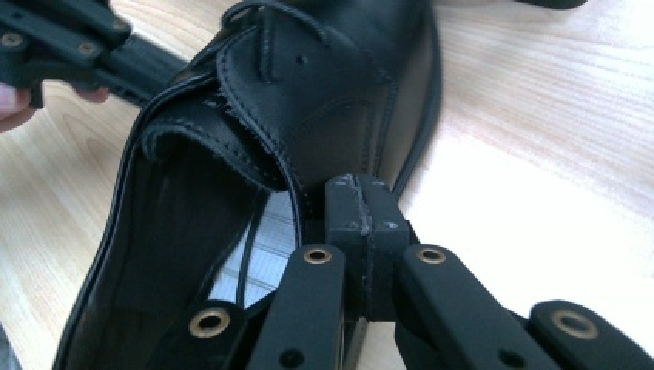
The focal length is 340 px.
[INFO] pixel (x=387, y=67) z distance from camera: 14.9 cm
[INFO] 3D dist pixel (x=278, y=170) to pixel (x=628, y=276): 14.7 cm
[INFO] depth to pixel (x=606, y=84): 16.3 cm
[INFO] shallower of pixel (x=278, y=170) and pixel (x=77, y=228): Pixel (x=278, y=170)
